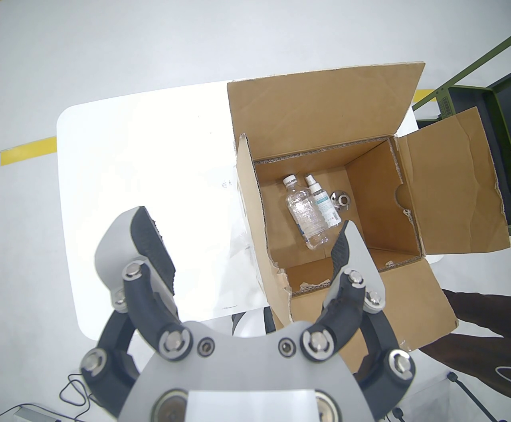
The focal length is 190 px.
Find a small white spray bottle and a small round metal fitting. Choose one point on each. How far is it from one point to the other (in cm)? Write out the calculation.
Small white spray bottle: pixel (321, 199), depth ~ 45.2 cm
Small round metal fitting: pixel (340, 199), depth ~ 48.6 cm
Difference in the image plane ~ 6.2 cm
Depth difference = 48.6 - 45.2 = 3.4 cm
Straight-line distance = sqrt(difference in the image plane**2 + depth difference**2) = sqrt(6.2**2 + 3.4**2) = 7.1 cm
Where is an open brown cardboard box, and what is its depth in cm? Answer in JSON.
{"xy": [379, 208], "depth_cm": 41.6}
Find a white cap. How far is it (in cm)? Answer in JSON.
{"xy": [290, 180], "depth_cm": 44.8}
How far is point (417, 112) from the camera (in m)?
1.133
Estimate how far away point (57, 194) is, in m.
1.000
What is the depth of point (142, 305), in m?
0.070
